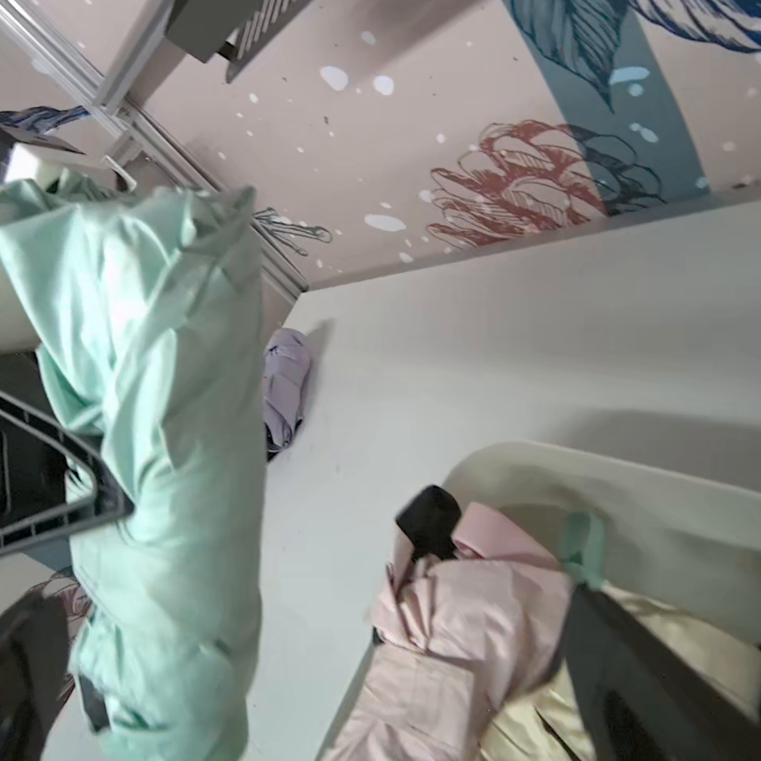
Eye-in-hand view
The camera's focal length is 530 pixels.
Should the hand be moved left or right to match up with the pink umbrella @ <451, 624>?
From what I can see, right.
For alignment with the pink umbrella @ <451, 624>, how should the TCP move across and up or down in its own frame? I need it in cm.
Move 6.8 cm to the right and 15.3 cm down.
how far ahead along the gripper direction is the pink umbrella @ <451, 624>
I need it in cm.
Roughly 10.6 cm ahead of the tips.
